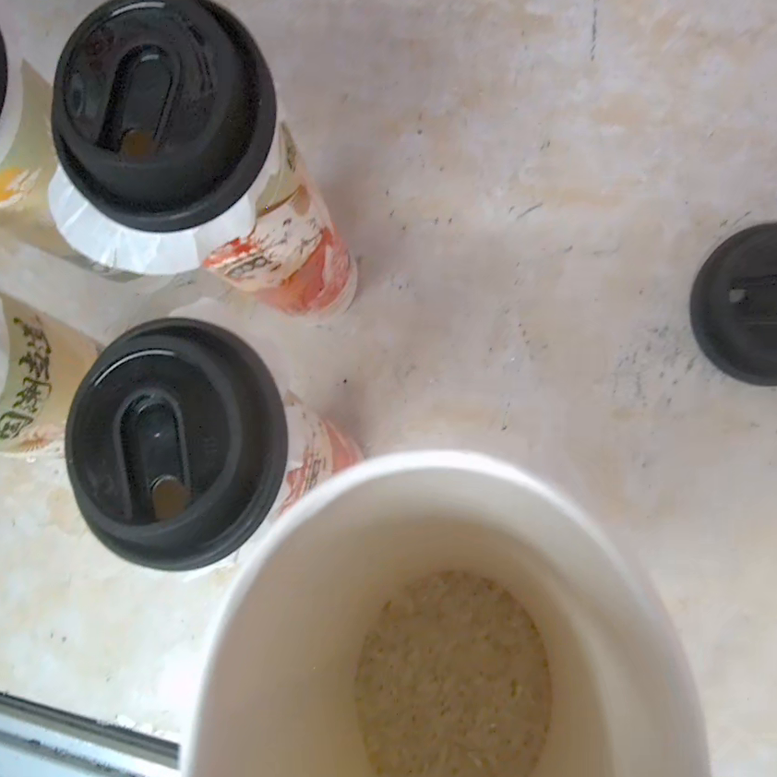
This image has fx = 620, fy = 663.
Input: Please report the distance between the lens and the black lid located at [174, 424]. Give it in m. Digits only.
Output: 0.230
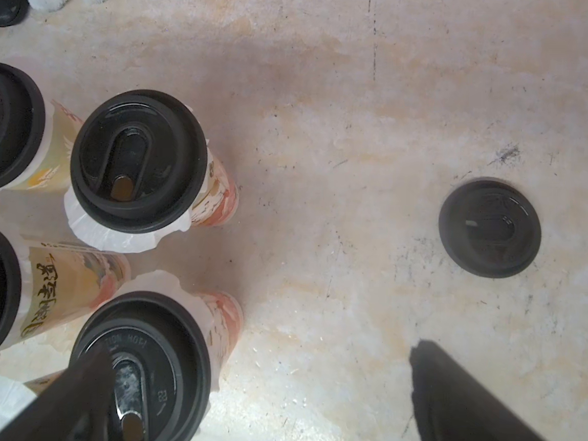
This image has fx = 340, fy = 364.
Input: Please report the distance between the lens and the black lid located at [139, 149]. Give it in m. Digits only.
Output: 0.218
